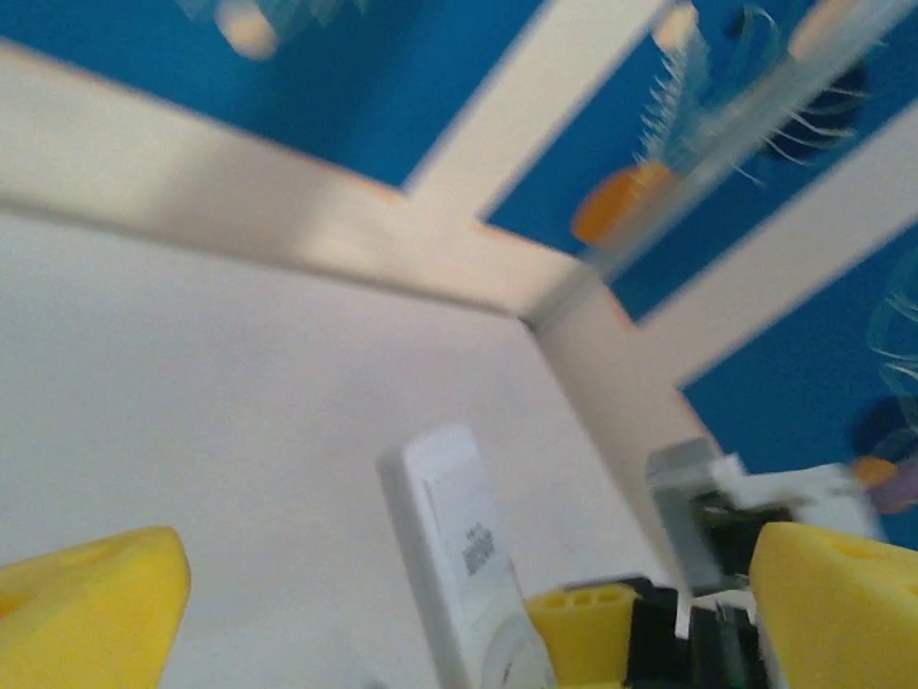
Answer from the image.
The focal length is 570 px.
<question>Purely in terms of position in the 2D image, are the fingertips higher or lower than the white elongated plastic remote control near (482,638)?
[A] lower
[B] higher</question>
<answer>[B] higher</answer>
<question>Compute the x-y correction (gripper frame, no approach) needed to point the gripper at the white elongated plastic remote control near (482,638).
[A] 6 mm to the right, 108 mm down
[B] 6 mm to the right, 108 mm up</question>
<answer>[A] 6 mm to the right, 108 mm down</answer>
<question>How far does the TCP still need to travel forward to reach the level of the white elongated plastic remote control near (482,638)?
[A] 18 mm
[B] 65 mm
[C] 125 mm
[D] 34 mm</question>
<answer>[B] 65 mm</answer>
